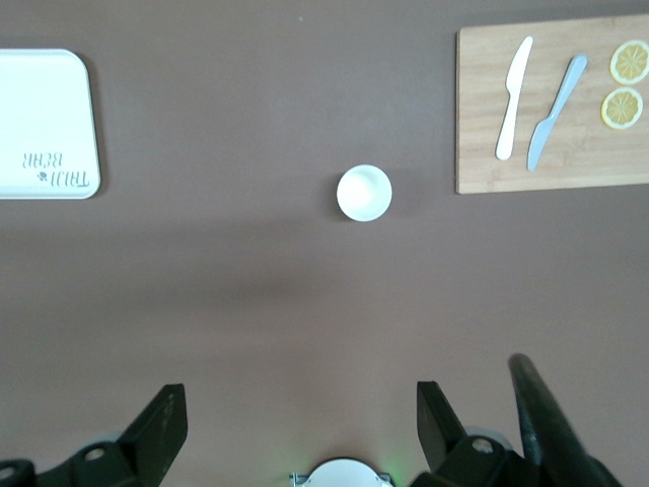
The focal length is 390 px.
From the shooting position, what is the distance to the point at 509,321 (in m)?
0.67

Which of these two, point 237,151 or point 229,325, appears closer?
point 237,151

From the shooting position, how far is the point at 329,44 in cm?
57.9

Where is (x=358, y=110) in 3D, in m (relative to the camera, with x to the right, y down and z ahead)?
(0.048, -0.206, 0.598)

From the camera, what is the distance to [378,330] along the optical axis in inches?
26.49

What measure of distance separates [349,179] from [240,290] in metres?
0.27

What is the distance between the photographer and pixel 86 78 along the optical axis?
23.16 inches

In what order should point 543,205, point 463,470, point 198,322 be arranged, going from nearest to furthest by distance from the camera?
point 463,470 → point 543,205 → point 198,322

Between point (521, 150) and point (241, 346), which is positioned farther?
point (241, 346)

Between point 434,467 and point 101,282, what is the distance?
0.68m

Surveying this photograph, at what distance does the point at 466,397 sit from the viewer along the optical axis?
69.8 cm

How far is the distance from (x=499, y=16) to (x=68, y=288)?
81.0 centimetres

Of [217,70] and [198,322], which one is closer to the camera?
[217,70]

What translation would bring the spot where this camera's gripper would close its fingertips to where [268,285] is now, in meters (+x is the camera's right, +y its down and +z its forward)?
(-0.087, 0.008, 0.495)

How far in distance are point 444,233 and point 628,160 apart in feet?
0.97

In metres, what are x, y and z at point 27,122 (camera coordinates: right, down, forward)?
(-0.464, -0.191, 0.603)

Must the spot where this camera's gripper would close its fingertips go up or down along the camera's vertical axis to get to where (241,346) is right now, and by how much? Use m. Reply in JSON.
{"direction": "down", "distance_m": 0.117}

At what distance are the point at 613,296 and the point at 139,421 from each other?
76.0 cm

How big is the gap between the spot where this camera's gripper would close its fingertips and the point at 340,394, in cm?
57.5

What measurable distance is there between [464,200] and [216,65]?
1.430ft

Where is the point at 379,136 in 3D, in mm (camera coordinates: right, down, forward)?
(82, -168, 606)

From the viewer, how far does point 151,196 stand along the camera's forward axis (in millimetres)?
629

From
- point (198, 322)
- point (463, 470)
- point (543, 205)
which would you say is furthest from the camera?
point (198, 322)

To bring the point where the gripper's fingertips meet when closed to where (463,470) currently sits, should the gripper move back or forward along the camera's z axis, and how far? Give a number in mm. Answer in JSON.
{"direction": "back", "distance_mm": 70}

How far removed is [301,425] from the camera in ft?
2.34

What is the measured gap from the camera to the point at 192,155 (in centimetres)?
61.5

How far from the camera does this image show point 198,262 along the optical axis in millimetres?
651
